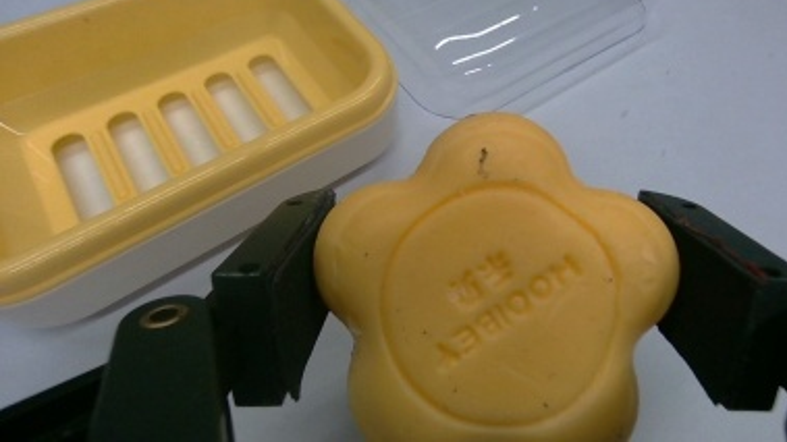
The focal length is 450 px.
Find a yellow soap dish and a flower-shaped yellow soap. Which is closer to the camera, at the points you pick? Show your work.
Yellow soap dish: pixel (196, 88), depth ≈ 16.6 cm
Flower-shaped yellow soap: pixel (497, 268), depth ≈ 6.6 cm
Comparison: 6.6 < 16.6
Closer to the camera: flower-shaped yellow soap
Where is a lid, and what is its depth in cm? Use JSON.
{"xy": [497, 17], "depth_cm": 21.0}
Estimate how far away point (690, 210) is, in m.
0.084
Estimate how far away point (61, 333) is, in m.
0.128
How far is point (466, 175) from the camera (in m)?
0.069
